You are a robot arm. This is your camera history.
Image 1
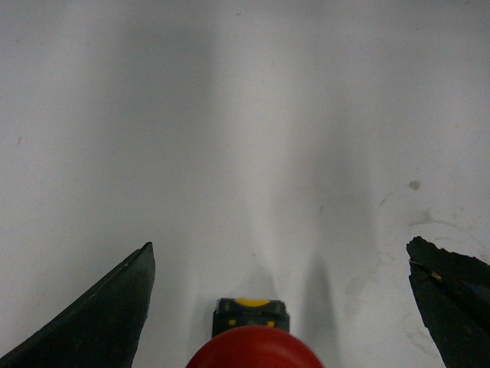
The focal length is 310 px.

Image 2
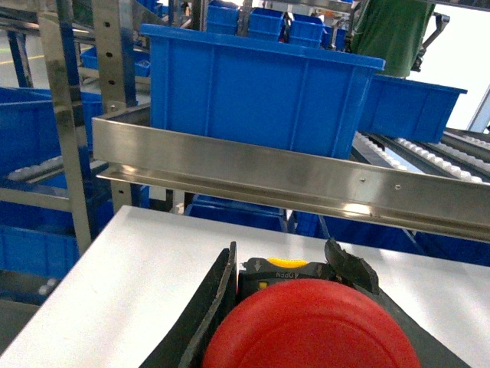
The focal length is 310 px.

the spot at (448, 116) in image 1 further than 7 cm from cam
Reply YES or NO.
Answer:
YES
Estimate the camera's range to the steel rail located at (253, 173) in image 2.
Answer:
Maybe 49.6 cm.
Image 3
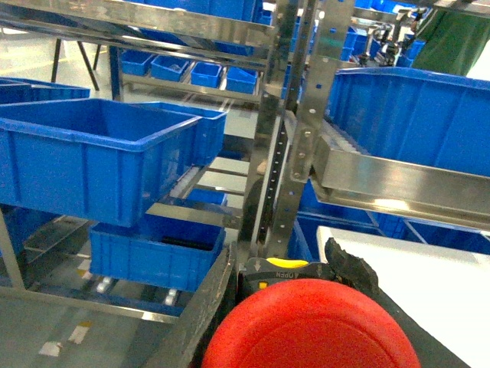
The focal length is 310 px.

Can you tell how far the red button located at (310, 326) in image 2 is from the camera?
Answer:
Depth: 6.0 cm.
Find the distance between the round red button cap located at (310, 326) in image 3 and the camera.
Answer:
Roughly 6.0 cm from the viewpoint.
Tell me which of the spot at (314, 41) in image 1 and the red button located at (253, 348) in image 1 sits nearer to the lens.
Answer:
Looks like the red button located at (253, 348) in image 1.
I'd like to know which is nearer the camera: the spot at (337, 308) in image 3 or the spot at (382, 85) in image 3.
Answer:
Should be the spot at (337, 308) in image 3.
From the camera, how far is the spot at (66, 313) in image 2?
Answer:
About 39.7 cm.
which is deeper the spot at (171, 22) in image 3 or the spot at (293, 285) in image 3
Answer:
That would be the spot at (171, 22) in image 3.
